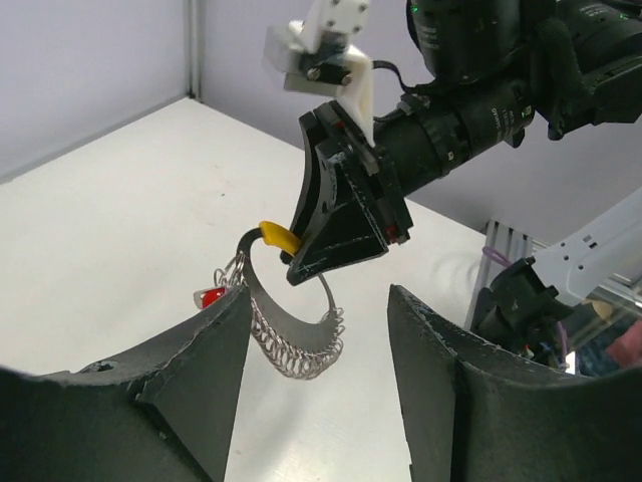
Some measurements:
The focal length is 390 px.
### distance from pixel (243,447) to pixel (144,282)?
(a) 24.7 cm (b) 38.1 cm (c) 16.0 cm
a

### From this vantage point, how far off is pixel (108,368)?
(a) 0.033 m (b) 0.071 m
b

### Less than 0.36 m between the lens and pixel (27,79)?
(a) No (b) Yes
a

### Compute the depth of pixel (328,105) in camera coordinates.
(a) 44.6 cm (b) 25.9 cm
b

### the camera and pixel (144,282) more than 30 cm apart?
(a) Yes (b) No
a

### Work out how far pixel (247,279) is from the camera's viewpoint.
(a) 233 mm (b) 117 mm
a

